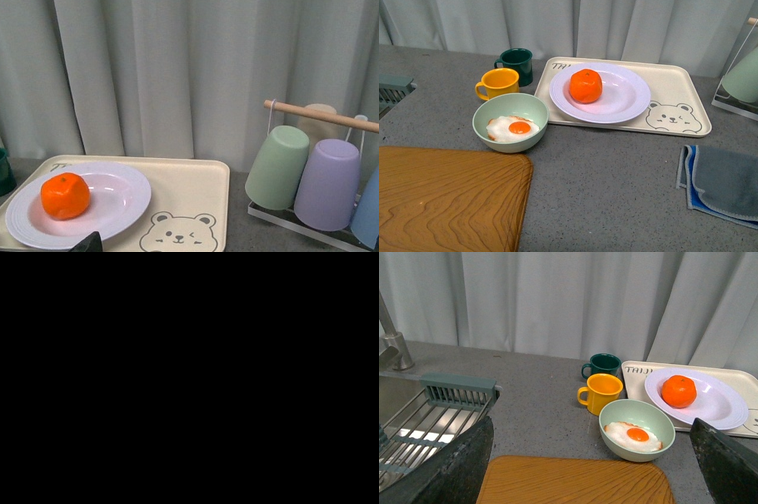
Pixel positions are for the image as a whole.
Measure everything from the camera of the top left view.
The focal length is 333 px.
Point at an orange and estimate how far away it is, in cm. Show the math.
Position in the image: (65, 196)
Opposite edges: (58, 174), (72, 218)
Apparent size = sqrt((72 - 58)^2 + (218 - 174)^2) = 46 px
True size: about 7.4 cm
Distance = focal length * true size / apparent size = 333 * 7.4 / 46 = 53.6 cm
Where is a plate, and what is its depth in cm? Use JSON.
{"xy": [116, 204], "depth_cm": 57.6}
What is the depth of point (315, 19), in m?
0.545
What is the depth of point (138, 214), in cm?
51.8
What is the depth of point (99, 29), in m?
0.556
